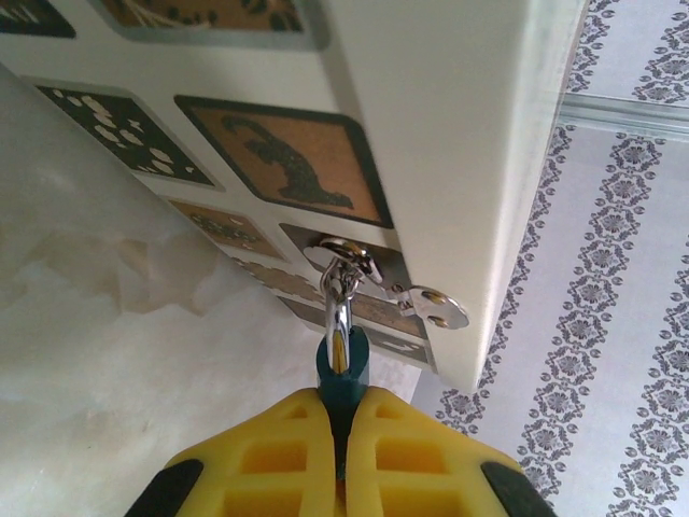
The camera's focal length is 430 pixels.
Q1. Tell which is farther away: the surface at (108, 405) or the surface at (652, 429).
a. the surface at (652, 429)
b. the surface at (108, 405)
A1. a

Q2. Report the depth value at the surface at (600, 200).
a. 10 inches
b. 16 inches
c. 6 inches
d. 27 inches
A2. d

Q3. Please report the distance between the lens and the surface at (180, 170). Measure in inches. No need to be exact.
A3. 3 inches

